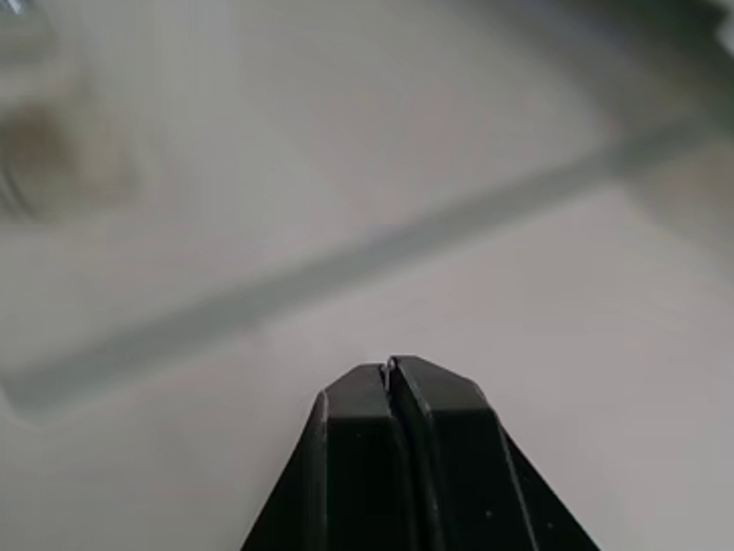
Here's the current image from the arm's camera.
Estimate depth: pixel <408, 465>. Measure in cm. Return JSON.
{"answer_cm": 7.1}

So how far away from us is pixel <138, 186> in this picture, in cm? Return JSON.
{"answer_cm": 12.9}

Give me the depth of pixel <452, 257>. Measure in cm. Return JSON.
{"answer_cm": 12.8}

Using depth, how far is pixel <138, 186> from pixel <63, 455>, in cm? Return JSON.
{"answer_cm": 4.8}

Estimate the camera's range to pixel <63, 455>. Measure in cm. Return JSON.
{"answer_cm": 9.8}

